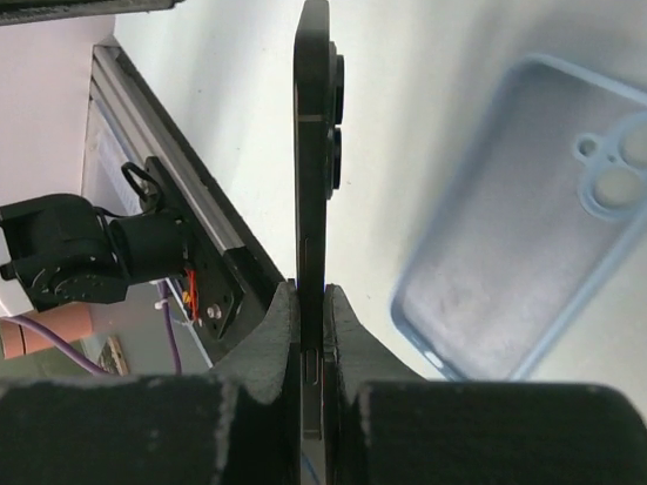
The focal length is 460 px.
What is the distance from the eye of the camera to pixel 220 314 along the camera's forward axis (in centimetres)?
40.7

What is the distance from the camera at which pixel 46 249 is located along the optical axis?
346 mm

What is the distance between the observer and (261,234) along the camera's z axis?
0.36m

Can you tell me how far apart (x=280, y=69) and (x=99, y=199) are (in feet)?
1.48

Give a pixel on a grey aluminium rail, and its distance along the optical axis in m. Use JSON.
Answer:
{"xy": [143, 130], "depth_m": 0.496}

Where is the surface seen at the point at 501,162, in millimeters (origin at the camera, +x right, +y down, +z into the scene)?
(79, -36, 204)

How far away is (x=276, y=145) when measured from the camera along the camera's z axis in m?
0.33

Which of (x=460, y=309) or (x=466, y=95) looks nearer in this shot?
(x=466, y=95)

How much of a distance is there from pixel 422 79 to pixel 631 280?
5.09 inches

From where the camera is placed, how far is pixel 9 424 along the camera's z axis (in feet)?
0.10

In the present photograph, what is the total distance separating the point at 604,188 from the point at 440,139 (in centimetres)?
7.7

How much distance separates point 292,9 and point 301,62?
22.4 centimetres

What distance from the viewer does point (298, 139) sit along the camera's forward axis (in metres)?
0.10

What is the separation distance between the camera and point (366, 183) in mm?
267

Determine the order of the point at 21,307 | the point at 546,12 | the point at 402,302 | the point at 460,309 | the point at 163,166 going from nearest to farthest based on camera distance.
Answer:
the point at 546,12 < the point at 460,309 < the point at 402,302 < the point at 21,307 < the point at 163,166

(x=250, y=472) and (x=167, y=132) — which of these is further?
(x=167, y=132)

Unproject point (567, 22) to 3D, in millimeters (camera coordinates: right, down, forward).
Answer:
(94, -85, 175)

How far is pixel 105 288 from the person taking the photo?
0.38 m
